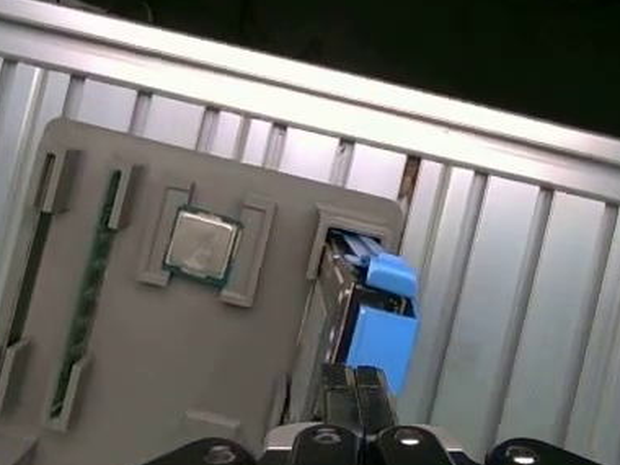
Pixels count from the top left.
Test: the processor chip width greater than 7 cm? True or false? false
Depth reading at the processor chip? I'd estimate 35.1 cm.
